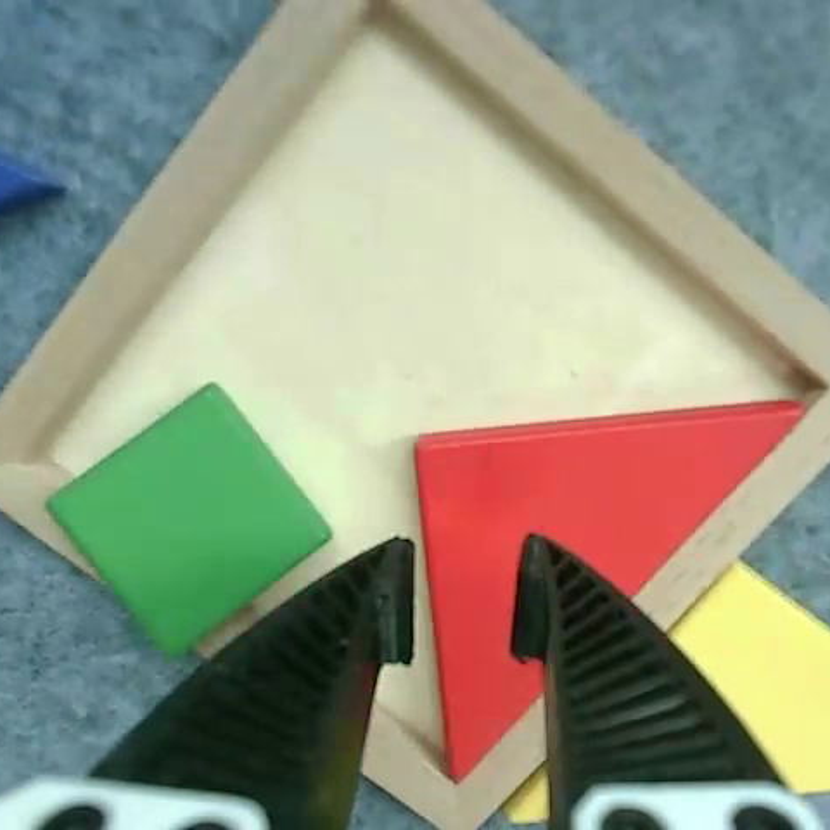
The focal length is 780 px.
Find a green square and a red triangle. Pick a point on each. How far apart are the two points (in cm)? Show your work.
Green square: pixel (191, 512), depth ≈ 13.7 cm
Red triangle: pixel (585, 493), depth ≈ 13.9 cm
Difference in the image plane ≈ 7.0 cm
Depth difference = 13.9 - 13.7 = 0.2 cm
Total distance = sqrt(difference in the image plane^2 + depth difference^2) = sqrt(7.0^2 + 0.2^2) = 7.0 cm
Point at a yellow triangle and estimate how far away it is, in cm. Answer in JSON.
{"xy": [792, 683], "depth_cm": 14.5}
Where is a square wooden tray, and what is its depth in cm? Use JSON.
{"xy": [154, 234], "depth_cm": 13.4}
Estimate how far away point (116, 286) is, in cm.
13.5
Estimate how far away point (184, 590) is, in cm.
13.9
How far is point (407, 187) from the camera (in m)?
0.14
